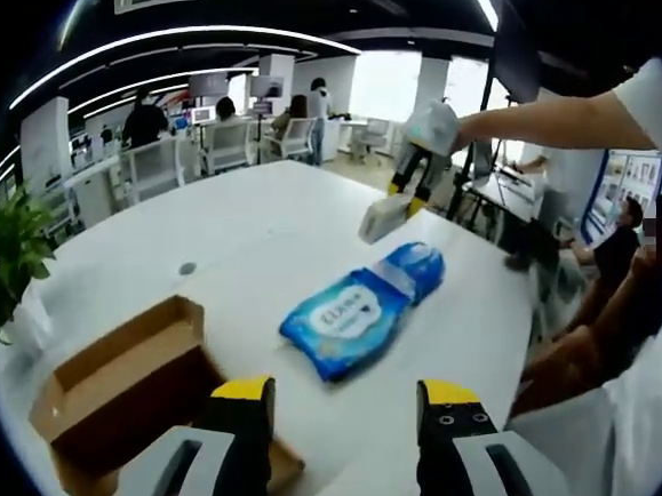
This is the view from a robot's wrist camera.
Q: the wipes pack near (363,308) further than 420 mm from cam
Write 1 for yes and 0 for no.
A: 0
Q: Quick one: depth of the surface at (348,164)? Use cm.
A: ~404.4 cm
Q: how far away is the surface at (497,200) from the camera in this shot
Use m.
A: ~0.705 m
